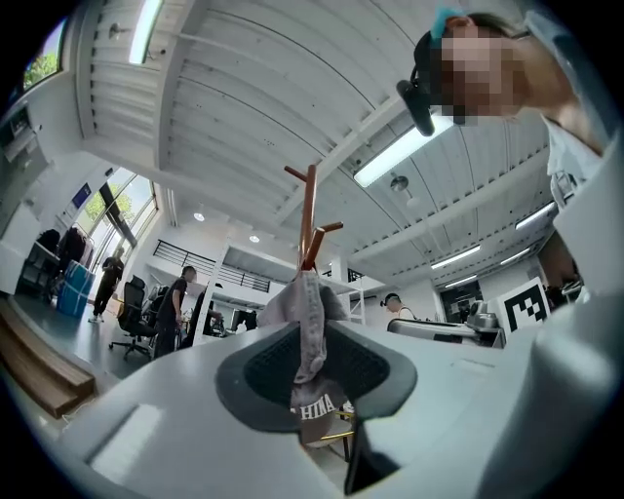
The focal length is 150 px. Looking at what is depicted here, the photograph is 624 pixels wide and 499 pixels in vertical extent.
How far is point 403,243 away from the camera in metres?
2.566

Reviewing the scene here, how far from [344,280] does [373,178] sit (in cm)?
194.5

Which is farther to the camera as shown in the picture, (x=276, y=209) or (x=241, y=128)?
(x=276, y=209)

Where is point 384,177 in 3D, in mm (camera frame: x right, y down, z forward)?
(931, -910, 1669)

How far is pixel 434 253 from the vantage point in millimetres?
3081

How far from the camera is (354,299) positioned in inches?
197.43

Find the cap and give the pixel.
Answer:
[318, 413]

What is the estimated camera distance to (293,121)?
1.198 metres

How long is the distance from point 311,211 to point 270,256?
1163mm

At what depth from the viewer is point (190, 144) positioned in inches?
51.04

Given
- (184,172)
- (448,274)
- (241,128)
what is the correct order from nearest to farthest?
(241,128) → (184,172) → (448,274)

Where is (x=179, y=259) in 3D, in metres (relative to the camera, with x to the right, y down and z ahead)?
(-5.165, 0.434, 4.619)

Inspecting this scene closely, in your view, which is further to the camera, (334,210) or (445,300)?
(445,300)

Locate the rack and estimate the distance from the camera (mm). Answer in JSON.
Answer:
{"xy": [308, 211], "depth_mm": 366}

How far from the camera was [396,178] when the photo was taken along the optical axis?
1303 mm

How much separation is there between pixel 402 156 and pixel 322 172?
828 mm

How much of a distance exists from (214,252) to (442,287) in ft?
28.027

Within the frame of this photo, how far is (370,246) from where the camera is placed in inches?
117.79

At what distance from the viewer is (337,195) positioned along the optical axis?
198.6 cm
